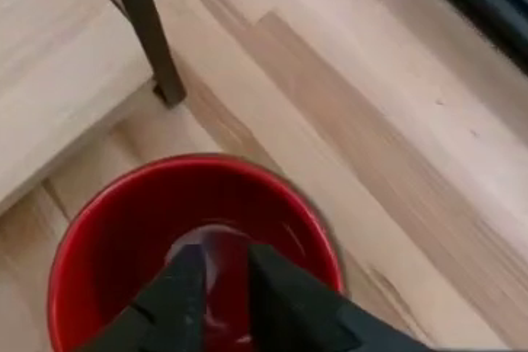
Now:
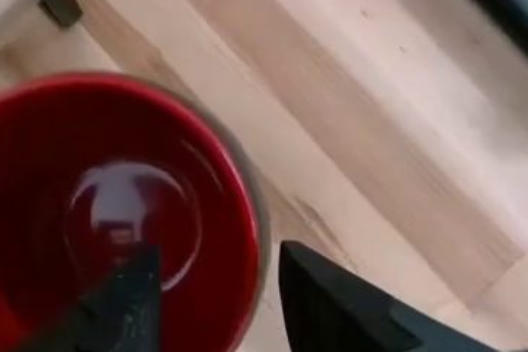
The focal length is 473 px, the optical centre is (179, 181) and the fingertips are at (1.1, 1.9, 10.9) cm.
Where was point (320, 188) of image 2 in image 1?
[393, 257]
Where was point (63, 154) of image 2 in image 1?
[171, 220]
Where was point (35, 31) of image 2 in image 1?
[145, 108]
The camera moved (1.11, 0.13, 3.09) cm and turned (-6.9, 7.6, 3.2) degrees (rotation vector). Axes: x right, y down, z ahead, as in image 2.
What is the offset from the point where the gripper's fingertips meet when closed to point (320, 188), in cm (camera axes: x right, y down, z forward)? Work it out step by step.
In image 1: (393, 257)
Lens distortion: small
With the camera's turn undone = (393, 257) rotated by (6.9, -7.6, -3.2) degrees = (322, 187)
Parallax in x = 322 - 320 = 2 px, too small to triangulate
Estimated depth ≈ 21.6 cm
Right of the camera = (x - centre x) × depth / focal length = (320 - 179) × 21.6 / 473 = 6.4 cm
Down from the camera = (y - centre y) × depth / focal length = (188 - 181) × 21.6 / 473 = 0.3 cm
Offset = (right, down, depth) - fingertips = (6.4, 0.3, 21.6) - (1.1, 1.9, 10.9) = (5.3, -1.6, 10.7) cm
Would the fingertips close on that exact spot? no
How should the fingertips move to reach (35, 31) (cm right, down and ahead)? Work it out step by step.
In image 1: (145, 108)
Lens distortion: small
With the camera's turn undone = (145, 108) rotated by (6.9, -7.6, -3.2) degrees = (73, 50)
Parallax in x = 73 - 35 = 38 px
Pixels from centre = 73 - 179 = -106 px
Depth = (focal length × move right - pixels from centre × move ahead) / parallax = (473 × 1.11 - (-106) × 3.09) / 38 = (525.03 - (-327.54)) / 38 = 852.57 / 38 = 22.4 cm
Right of the camera = (x - centre x) × depth / focal length = (35 - 179) × 22.4 / 473 = -6.8 cm
Down from the camera = (y - centre y) × depth / focal length = (31 - 181) × 22.4 / 473 = -7.1 cm
Offset = (right, down, depth) - fingertips = (-6.8, -7.1, 22.4) - (1.1, 1.9, 10.9) = (-7.9, -9.0, 11.5) cm
Would the fingertips close on that exact spot? no
